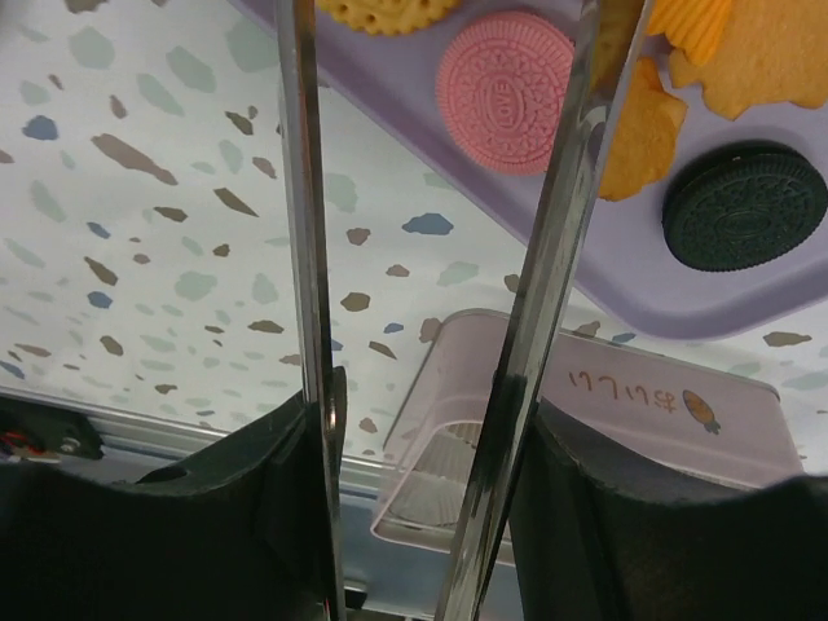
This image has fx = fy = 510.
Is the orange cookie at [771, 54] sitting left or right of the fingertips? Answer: right
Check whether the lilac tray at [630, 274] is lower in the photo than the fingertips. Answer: no
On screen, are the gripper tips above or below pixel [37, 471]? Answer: above
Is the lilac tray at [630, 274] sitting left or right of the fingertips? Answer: right
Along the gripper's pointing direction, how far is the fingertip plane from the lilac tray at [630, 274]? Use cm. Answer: 6.0
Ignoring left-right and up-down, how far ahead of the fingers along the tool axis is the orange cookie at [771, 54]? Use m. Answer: 0.040
